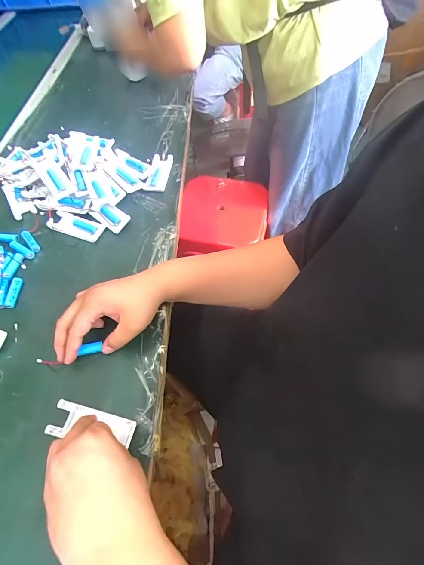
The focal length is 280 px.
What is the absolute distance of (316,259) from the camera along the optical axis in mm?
290

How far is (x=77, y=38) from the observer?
960mm

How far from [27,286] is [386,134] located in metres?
0.517

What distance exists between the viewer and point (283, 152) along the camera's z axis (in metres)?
0.801

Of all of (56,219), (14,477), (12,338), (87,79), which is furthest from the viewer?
(87,79)

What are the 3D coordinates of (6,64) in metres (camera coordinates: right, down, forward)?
(-0.765, -0.811, 1.056)

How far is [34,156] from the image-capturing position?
528 mm

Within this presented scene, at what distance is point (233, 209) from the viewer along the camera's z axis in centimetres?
92.3

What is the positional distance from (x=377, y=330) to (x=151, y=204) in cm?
44.1

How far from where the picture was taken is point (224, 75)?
1285 mm

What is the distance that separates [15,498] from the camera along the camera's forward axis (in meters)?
0.318

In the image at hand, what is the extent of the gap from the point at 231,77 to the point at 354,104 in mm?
864

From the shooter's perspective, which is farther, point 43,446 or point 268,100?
point 268,100

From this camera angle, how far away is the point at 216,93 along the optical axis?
1.325 m

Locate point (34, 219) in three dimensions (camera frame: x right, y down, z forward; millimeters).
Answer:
(-327, -117, 523)

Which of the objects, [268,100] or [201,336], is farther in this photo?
[268,100]

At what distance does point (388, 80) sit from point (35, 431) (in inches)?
73.31

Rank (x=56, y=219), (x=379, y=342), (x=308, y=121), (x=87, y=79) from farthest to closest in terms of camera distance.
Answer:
1. (x=87, y=79)
2. (x=308, y=121)
3. (x=56, y=219)
4. (x=379, y=342)

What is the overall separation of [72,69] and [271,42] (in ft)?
1.946

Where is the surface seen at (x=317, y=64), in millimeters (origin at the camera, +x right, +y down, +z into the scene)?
(216, -447, 582)

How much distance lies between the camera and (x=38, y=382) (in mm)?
379

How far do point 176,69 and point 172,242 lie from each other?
49.0 cm

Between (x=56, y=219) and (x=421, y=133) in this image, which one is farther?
(x=56, y=219)
